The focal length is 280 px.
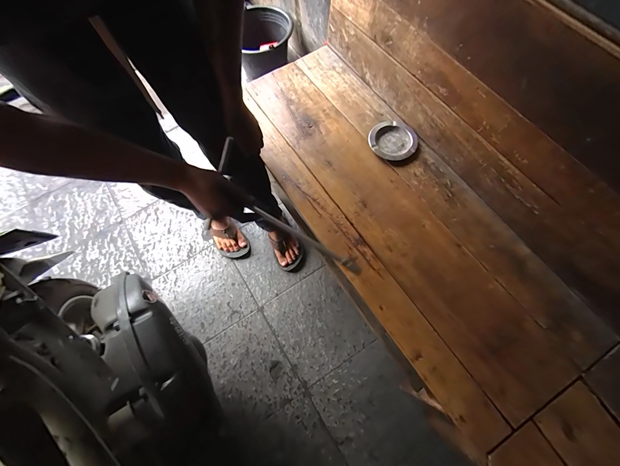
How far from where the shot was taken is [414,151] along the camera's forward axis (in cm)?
67.4

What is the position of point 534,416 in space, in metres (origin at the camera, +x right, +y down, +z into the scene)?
(0.401, 0.327, 0.497)

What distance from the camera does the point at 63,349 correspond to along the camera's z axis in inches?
17.05

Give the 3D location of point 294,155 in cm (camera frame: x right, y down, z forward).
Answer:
(-3.9, -19.5, 70.5)

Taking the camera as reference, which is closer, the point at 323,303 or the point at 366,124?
the point at 366,124

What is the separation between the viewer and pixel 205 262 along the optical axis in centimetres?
101.2

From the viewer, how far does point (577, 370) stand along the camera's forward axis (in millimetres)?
515

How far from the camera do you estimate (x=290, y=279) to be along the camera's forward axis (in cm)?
97.3

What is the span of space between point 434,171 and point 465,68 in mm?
217

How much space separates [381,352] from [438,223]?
472 mm

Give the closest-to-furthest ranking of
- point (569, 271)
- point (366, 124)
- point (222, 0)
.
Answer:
1. point (222, 0)
2. point (569, 271)
3. point (366, 124)

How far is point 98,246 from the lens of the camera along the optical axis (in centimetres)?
104.4

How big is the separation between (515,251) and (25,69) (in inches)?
34.83

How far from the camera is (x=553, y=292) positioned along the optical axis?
56.2 centimetres

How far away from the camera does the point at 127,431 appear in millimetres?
408

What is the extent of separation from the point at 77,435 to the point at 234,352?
0.576m

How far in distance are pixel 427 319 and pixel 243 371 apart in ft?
2.019

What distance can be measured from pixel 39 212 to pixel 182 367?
1038 millimetres

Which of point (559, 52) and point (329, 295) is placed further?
point (329, 295)

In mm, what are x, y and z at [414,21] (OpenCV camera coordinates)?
(214, -431, 569)

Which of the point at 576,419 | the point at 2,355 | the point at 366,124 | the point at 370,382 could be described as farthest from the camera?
the point at 370,382

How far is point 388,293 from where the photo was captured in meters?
0.577

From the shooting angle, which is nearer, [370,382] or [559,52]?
[559,52]
